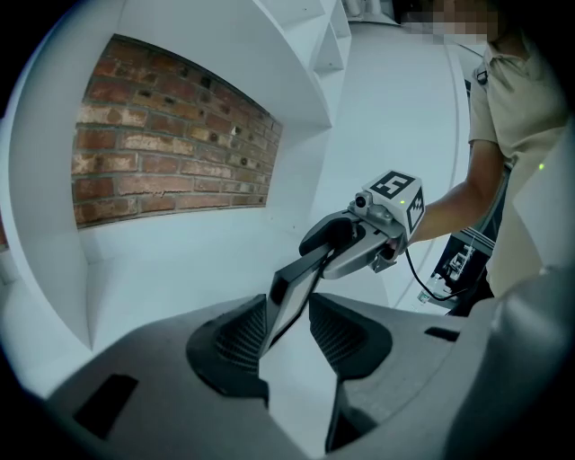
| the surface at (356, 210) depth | 8.1 in |
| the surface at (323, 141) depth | 21.5 in |
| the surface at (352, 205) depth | 8.5 in |
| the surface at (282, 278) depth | 3.8 in |
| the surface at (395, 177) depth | 6.8 in |
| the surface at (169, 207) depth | 14.1 in |
